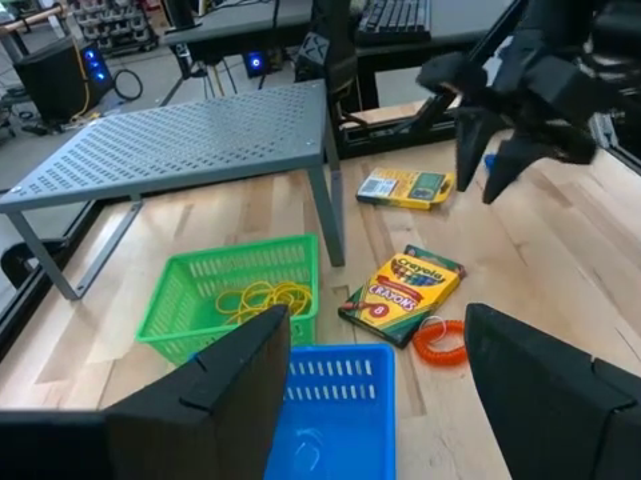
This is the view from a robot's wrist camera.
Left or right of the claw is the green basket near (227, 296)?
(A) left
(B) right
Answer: A
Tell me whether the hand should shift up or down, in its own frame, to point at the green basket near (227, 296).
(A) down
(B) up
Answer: A
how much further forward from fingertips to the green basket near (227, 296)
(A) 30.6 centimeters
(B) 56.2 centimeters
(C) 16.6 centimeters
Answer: A
